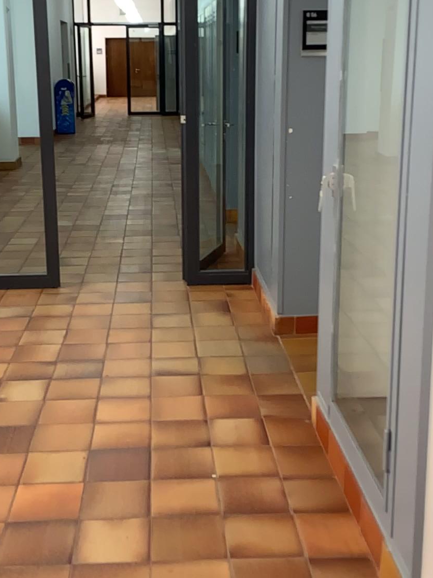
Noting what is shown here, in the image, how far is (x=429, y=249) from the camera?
84.1 inches

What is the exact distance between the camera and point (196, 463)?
329 centimetres

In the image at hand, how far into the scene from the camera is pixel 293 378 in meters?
4.13

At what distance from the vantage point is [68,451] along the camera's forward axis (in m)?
3.36

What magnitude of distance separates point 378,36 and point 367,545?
1.87 metres

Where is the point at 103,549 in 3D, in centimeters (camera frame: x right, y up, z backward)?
(-37, -84, -273)

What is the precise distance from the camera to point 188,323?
190 inches

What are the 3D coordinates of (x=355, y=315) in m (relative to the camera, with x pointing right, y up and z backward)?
(0.59, -0.11, -3.52)

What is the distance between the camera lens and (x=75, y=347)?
4484 millimetres

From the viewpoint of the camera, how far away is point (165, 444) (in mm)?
3435

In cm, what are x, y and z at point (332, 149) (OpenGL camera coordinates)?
(47, 57, -331)

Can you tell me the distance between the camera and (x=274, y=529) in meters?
2.86

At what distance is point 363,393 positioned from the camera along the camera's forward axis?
3499mm
